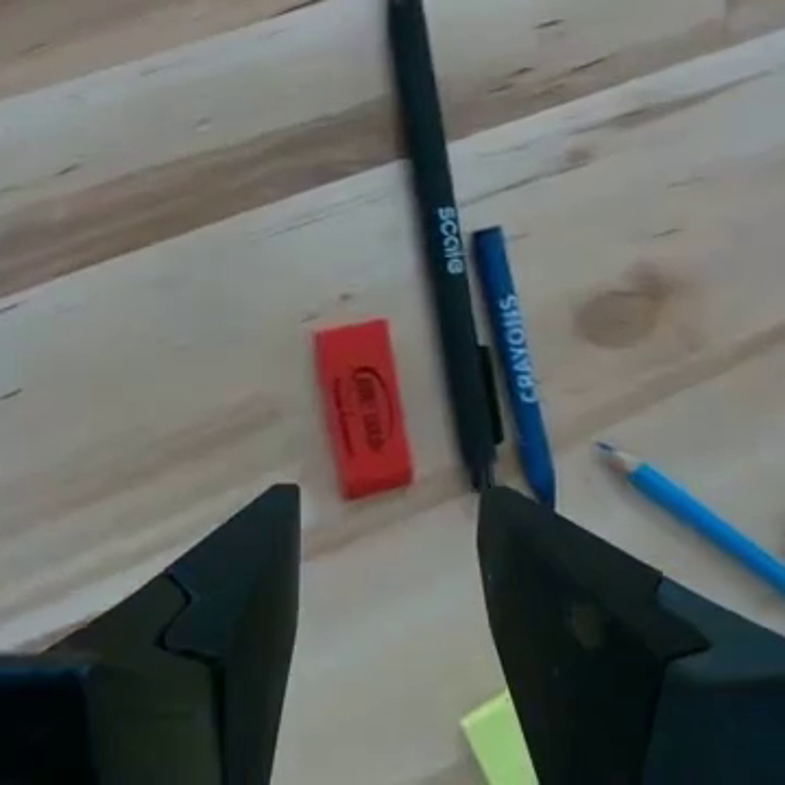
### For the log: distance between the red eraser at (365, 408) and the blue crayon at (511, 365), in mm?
44 mm

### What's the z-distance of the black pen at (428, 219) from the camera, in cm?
19.2 cm

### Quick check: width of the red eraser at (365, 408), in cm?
2.2 cm

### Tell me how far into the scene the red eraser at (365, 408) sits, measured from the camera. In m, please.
0.197 m

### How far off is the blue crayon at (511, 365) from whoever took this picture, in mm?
203 mm

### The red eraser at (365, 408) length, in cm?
4.8 cm

